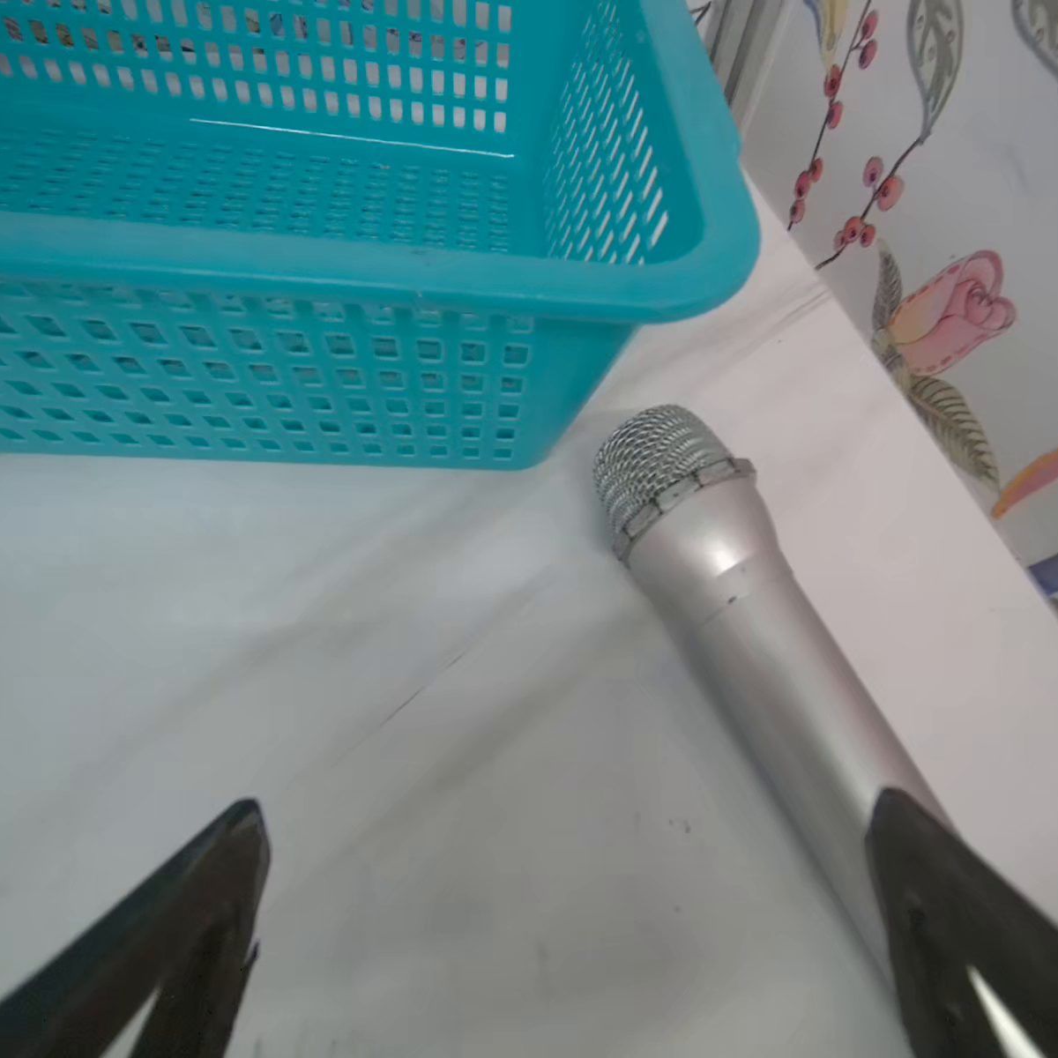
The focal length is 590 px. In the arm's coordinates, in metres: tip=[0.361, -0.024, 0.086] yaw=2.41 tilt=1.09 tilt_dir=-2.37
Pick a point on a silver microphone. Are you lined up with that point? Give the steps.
Silver microphone: pixel (739, 623)
Going straight down, the gripper lands at: (525, 892)
Gap right in the picture ≈ 0.056 m
Gap up in the picture ≈ 0.060 m
Picture right, in the arm's axes = (cos(yaw), sin(yaw)) = (cos(2.41), sin(2.41)) = (-0.744, 0.668)
Picture up, in the arm's axes = (-sin(yaw), cos(yaw)) = (-0.668, -0.744)
Move = gap right × picture right + gap up × picture up = 0.056 × (-0.744, 0.668) + 0.060 × (-0.668, -0.744) = (-0.082, -0.007) m
Target = tip + move = (0.361, -0.024) + (-0.082, -0.007) = (0.279, -0.031) m
Distance to move = √((-0.082)² + (-0.007)²) = 0.082 m
Lined up (within 0.02 m)? 0.082 ≥ 0.02, so no
